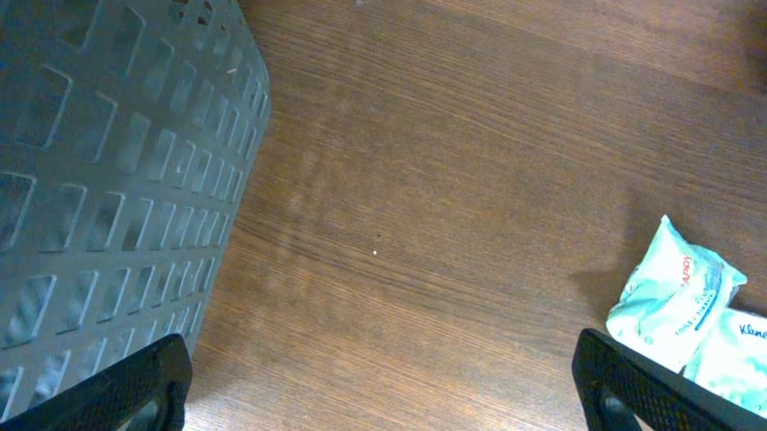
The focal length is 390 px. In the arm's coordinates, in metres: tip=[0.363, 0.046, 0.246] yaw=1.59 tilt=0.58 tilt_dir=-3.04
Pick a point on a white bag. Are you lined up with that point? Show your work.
White bag: pixel (683, 283)
Where the gripper would land: (399, 289)
Offset right in the picture ~ 0.222 m
Offset up in the picture ~ 0.010 m
Picture right, in the arm's axes = (cos(yaw), sin(yaw)) = (cos(1.59), sin(1.59)) = (-0.019, 1.000)
Picture up, in the arm's axes = (-sin(yaw), cos(yaw)) = (-1.000, -0.019)
Move = offset right * picture right + offset up * picture up = 0.222 * (-0.019, 1.000) + 0.010 * (-1.000, -0.019) = (-0.014, 0.222) m
New position = tip + move = (0.363, 0.046) + (-0.014, 0.222) = (0.349, 0.268) m
Distance to move = sqrt((-0.014)**2 + 0.222**2) = 0.222 m
Lined up (within 0.02 m)? 0.222 >= 0.02, so no
